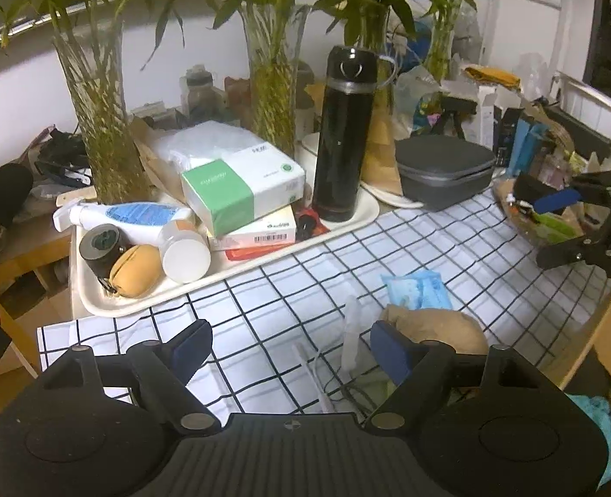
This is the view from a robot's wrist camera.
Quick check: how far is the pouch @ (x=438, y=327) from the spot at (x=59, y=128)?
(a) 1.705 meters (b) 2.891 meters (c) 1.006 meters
(c) 1.006 meters
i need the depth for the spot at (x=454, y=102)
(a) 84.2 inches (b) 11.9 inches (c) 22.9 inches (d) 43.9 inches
(c) 22.9 inches
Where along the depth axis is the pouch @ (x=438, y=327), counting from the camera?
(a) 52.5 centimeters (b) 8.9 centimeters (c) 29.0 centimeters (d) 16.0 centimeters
(c) 29.0 centimeters
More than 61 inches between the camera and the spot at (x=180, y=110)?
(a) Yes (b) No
(b) No
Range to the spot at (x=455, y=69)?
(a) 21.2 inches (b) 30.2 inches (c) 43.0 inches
(b) 30.2 inches
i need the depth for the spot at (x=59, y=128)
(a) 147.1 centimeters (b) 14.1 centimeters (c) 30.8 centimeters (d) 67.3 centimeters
(d) 67.3 centimeters
